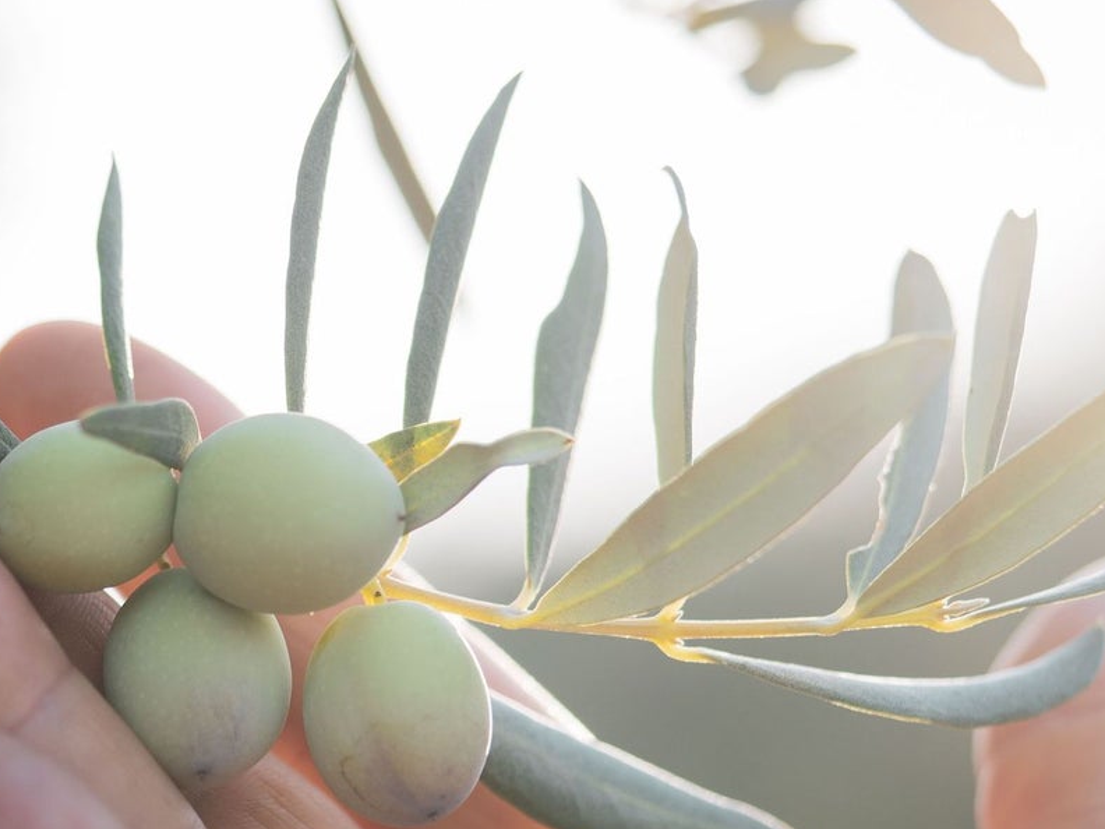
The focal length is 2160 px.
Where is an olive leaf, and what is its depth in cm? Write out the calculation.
Pixel: (745, 489)
Edge pixels: (555, 625), (950, 344)
Span in the image = √((950 − 555)² + (625 − 344)²) = 485 px
True span ≈ 4.8 cm
Depth = focal length × true span ÷ span in the image = 2160 × 4.8 ÷ 485 = 21.4 cm
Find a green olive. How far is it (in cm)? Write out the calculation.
Pixel: (286, 514)
Edge pixels: (179, 511), (401, 517)
Span in the image = √((401 − 179)² + (517 − 511)²) = 222 px
True span ≈ 2.1 cm
Depth = focal length × true span ÷ span in the image = 2160 × 2.1 ÷ 222 = 20.4 cm
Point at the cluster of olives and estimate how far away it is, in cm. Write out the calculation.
Pixel: (232, 598)
Edge pixels: (21, 444), (482, 766)
Span in the image = √((482 − 21)² + (766 − 444)²) = 562 px
True span ≈ 5.5 cm
Depth = focal length × true span ÷ span in the image = 2160 × 5.5 ÷ 562 = 21.1 cm
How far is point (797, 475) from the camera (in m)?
0.214
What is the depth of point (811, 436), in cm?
21.2
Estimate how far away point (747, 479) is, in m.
0.216
